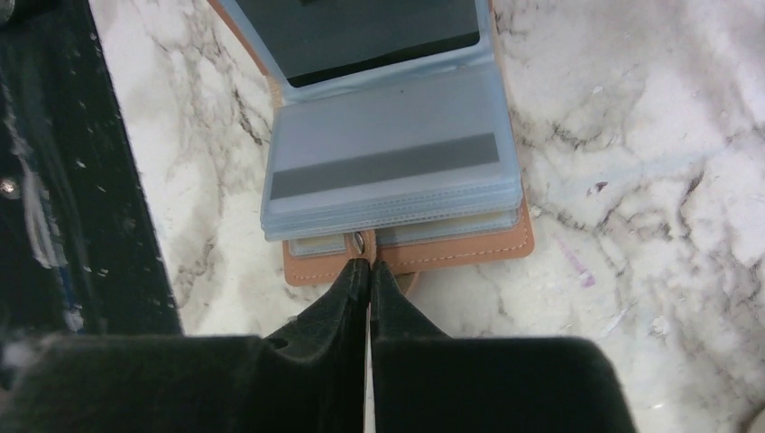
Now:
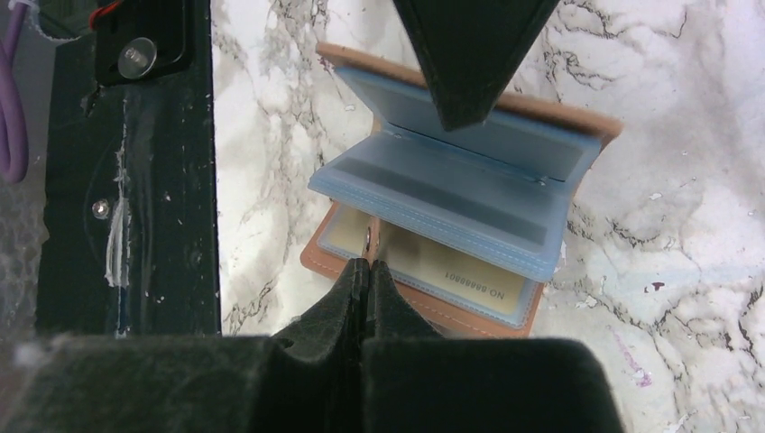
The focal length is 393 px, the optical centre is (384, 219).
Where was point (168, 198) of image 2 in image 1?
[82, 165]
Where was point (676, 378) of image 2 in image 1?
[618, 274]
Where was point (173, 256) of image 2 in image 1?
[105, 227]
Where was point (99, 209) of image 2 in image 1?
[9, 189]
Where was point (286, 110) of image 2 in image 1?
[187, 43]
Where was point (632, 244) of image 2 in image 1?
[575, 145]
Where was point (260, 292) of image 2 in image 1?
[203, 250]
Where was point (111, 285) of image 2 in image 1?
[46, 267]
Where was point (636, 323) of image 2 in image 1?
[580, 226]
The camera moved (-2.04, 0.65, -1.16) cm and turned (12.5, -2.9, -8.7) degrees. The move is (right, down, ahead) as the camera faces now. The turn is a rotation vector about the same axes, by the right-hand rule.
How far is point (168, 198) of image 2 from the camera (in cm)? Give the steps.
Match in image 1: (82, 165)
Lens distortion: small
Without the rotation = (82, 165) rotated by (-12.5, 2.9, 8.7) degrees = (122, 210)
Parallax in x = 122 - 168 = -46 px
Pixels from centre = 122 - 384 = -262 px
Depth = (focal length · move right - pixels from centre · move ahead) / parallax = (393 · (-2.04) - (-262) · (-1.16)) / (-46) = (-801.72 - 303.92) / (-46) = -1105.64 / (-46) = 24.0 cm
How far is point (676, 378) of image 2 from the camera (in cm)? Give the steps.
Match in image 1: (618, 274)
Lens distortion: small
Without the rotation = (618, 274) rotated by (-12.5, 2.9, 8.7) degrees = (644, 410)
Parallax in x = 644 - 676 = -32 px
Pixels from centre = 644 - 384 = 260 px
Depth = (focal length · move right - pixels from centre · move ahead) / parallax = (393 · (-2.04) - 260 · (-1.16)) / (-32) = (-801.72 - (-301.6)) / (-32) = -500.12 / (-32) = 15.6 cm
